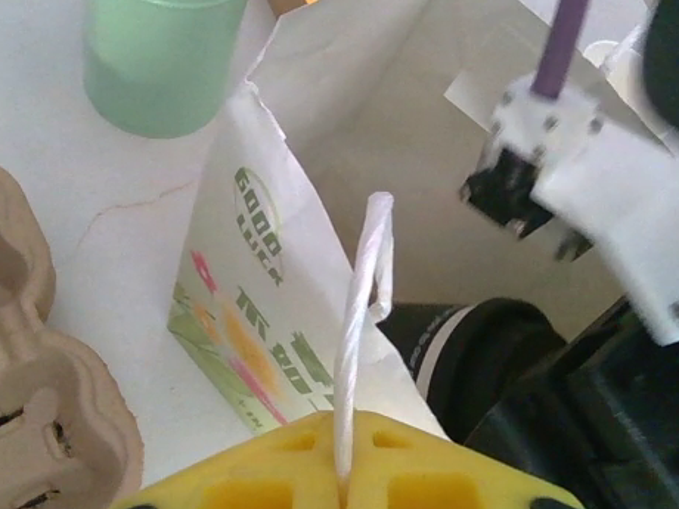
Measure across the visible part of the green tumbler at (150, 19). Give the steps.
True span: about 9.2 cm
Edges: (84, 3), (234, 41)
Span in the image = sqrt((234 - 84)^2 + (41 - 3)^2) = 155 px
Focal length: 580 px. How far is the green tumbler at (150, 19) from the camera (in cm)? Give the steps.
Depth = focal length * true span / span in the image = 580 * 9.2 / 155 = 34.4 cm
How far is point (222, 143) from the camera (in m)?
0.18
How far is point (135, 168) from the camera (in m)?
0.42
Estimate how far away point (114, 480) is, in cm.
27.2
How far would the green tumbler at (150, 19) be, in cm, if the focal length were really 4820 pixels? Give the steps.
Depth = focal length * true span / span in the image = 4820 * 9.2 / 155 = 286.1 cm
